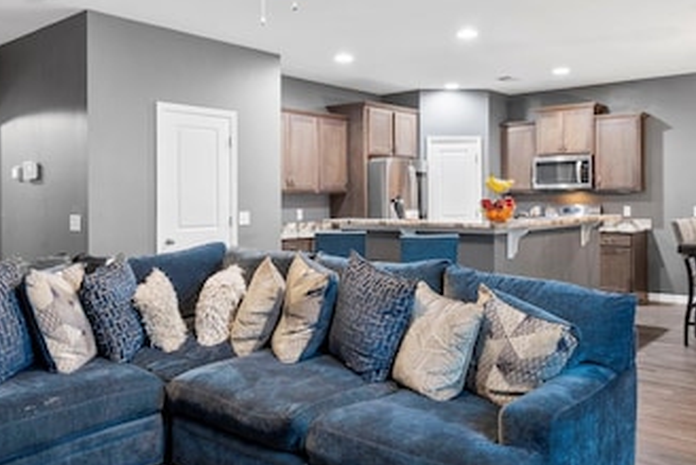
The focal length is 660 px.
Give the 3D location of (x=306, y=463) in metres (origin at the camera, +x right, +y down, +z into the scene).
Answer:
(-0.15, 0.84, 2.48)

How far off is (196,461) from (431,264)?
1.35 m

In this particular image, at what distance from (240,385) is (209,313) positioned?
733mm

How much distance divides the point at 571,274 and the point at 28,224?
4688 millimetres

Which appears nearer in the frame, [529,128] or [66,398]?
[66,398]

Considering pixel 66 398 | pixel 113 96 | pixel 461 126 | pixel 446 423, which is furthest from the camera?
pixel 461 126

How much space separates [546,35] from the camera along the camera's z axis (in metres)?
5.52

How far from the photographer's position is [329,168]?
7.63m

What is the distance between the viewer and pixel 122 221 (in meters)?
5.15

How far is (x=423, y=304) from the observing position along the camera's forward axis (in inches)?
113

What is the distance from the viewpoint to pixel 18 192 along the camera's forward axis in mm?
5785

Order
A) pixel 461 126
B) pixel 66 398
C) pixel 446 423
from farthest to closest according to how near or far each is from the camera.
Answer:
1. pixel 461 126
2. pixel 66 398
3. pixel 446 423

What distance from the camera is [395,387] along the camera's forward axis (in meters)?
2.75

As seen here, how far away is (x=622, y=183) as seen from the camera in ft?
25.1

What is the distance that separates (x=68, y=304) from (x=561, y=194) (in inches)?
263

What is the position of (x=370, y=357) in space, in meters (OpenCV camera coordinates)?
(0.10, 0.53, 2.85)

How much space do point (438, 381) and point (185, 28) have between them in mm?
3928

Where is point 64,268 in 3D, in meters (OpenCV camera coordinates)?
(-1.45, 0.18, 3.47)

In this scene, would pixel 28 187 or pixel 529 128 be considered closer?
pixel 28 187

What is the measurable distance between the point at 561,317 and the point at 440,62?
180 inches

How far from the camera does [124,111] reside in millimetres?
5091

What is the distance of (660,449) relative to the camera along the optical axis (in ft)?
10.6

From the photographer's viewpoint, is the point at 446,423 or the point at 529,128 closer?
the point at 446,423
